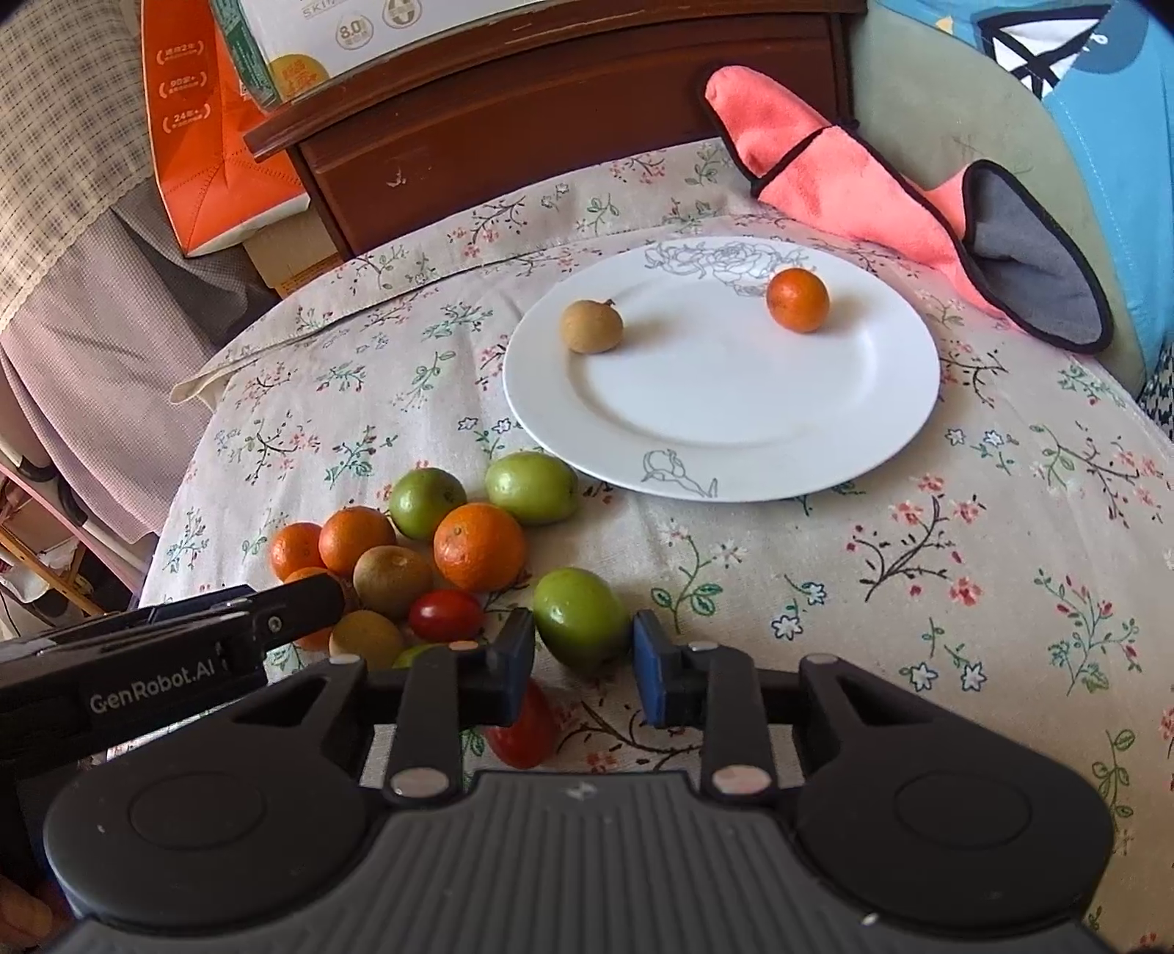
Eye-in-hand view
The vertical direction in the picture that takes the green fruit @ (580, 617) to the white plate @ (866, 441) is up.
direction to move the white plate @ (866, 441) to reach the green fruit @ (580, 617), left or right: left
